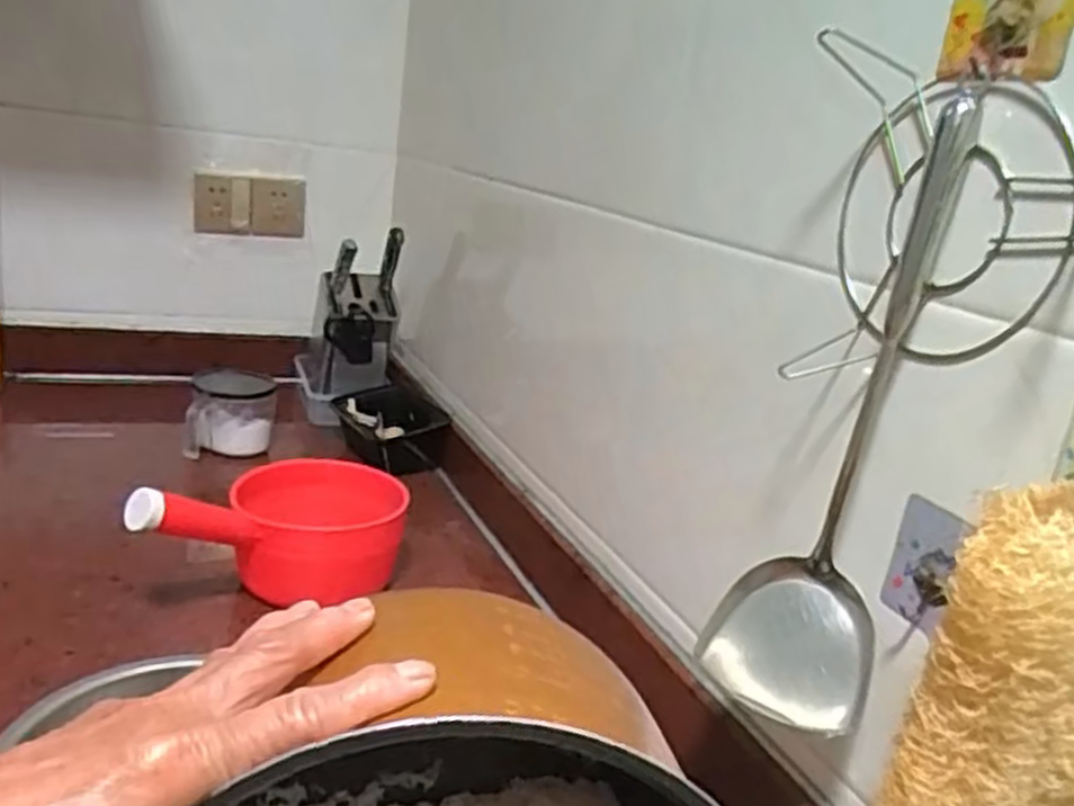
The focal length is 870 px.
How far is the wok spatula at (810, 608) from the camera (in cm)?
51.2
